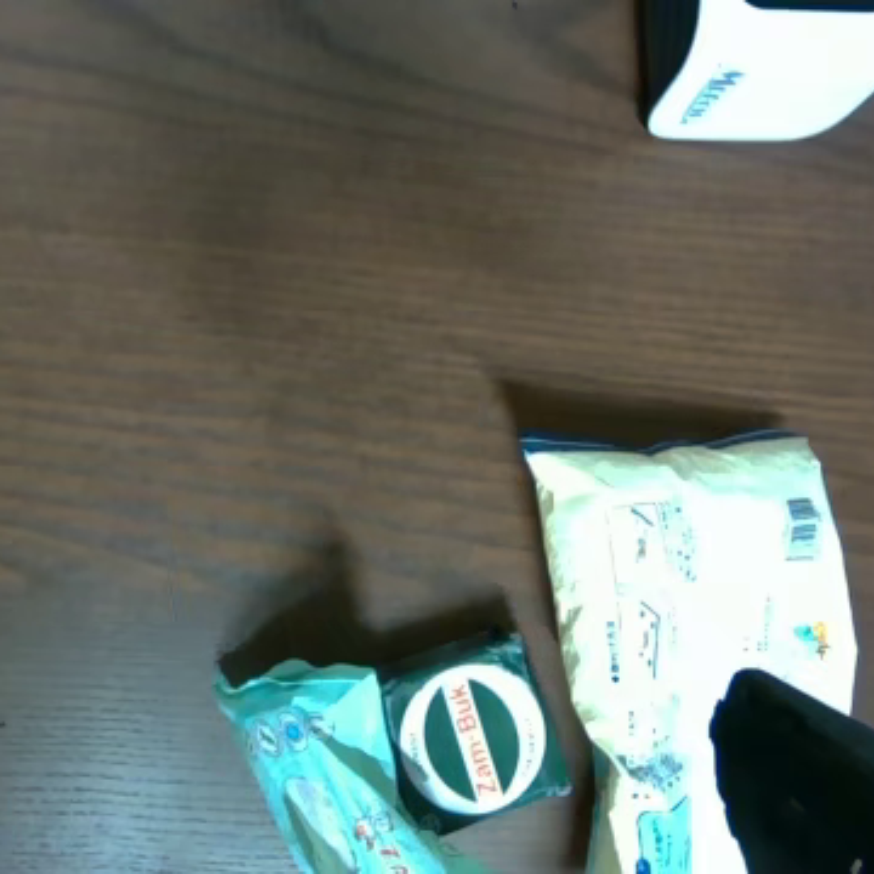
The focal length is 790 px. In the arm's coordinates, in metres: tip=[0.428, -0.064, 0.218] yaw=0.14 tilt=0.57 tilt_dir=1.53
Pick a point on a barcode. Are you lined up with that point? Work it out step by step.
Barcode: pixel (799, 508)
Going straight down, the gripper lands at: (260, 582)
Gap right in the image ≈ 0.200 m
Gap up in the image ≈ 0.030 m
Image right, in the arm's axes = (cos(yaw), sin(yaw)) = (cos(0.14), sin(0.14)) = (0.990, 0.140)
Image up, in the arm's axes = (-sin(yaw), cos(yaw)) = (-0.140, 0.990)
Move = gap right × image right + gap up × image up = 0.200 × (0.990, 0.140) + 0.030 × (-0.140, 0.990) = (0.194, 0.058) m
Target = tip + move = (0.428, -0.064) + (0.194, 0.058) = (0.622, -0.006) m
Distance to move = √(0.194² + 0.058²) = 0.202 m
Lined up (within 0.02 m)? 0.202 ≥ 0.02, so no
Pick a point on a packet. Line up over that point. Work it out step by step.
Packet: pixel (693, 542)
Going straight down, the gripper lands at: (260, 582)
Gap right in the image ≈ 0.149 m
Gap up in the image ≈ 0.018 m
Image right, in the arm's axes = (cos(yaw), sin(yaw)) = (cos(0.14), sin(0.14)) = (0.990, 0.140)
Image up, in the arm's axes = (-sin(yaw), cos(yaw)) = (-0.140, 0.990)
Move = gap right × image right + gap up × image up = 0.149 × (0.990, 0.140) + 0.018 × (-0.140, 0.990) = (0.145, 0.039) m
Target = tip + move = (0.428, -0.064) + (0.145, 0.039) = (0.573, -0.025) m
Distance to move = √(0.145² + 0.039²) = 0.150 m
Lined up before the move (within 0.02 m)? 0.150 ≥ 0.02, so no
